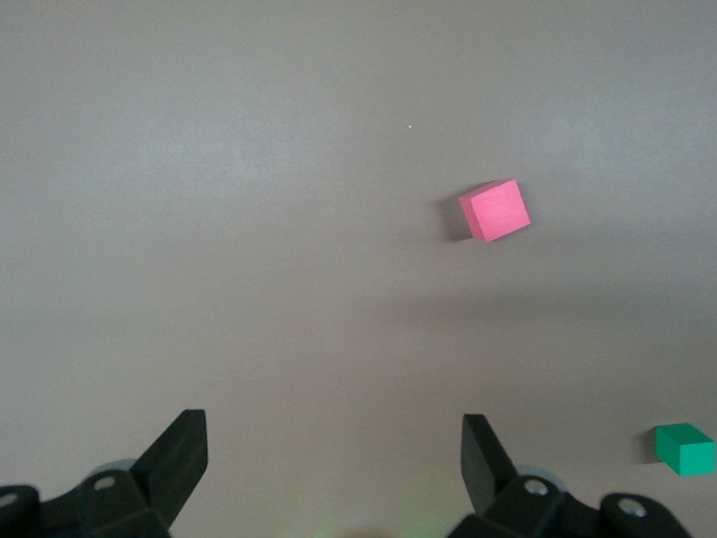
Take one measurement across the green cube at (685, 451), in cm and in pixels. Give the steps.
Actual span ≈ 7.0 cm
Endpoints: (683, 424), (687, 475)
Span in the image = √((687 − 683)² + (475 − 424)²) = 51 px
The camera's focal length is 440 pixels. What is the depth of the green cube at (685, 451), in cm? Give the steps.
Distance = focal length × actual span ÷ span in the image = 440 × 7.0 ÷ 51 = 60.4 cm
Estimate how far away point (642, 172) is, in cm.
57.6
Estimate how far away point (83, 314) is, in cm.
60.9
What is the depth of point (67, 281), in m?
0.600
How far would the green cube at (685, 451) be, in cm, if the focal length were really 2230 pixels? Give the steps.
Distance = focal length × actual span ÷ span in the image = 2230 × 7.0 ÷ 51 = 306.1 cm
